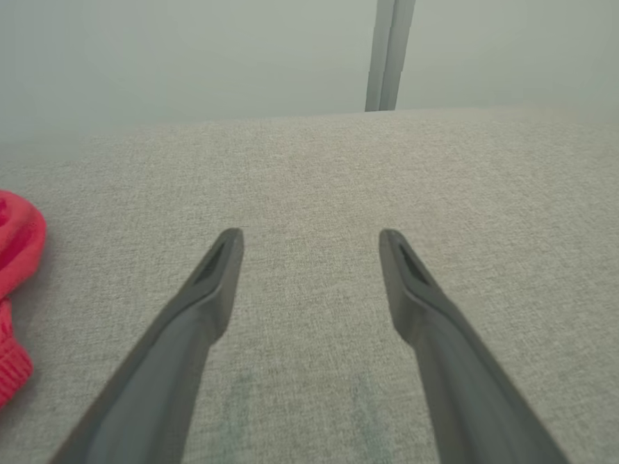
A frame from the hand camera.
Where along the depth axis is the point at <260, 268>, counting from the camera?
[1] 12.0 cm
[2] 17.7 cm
2
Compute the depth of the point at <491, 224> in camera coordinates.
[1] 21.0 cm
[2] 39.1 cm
1
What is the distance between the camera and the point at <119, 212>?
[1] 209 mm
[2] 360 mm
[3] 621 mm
1
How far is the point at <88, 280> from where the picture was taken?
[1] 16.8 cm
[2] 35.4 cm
1
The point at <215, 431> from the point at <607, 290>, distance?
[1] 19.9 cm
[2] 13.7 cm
1
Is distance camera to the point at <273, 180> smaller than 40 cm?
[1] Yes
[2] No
1
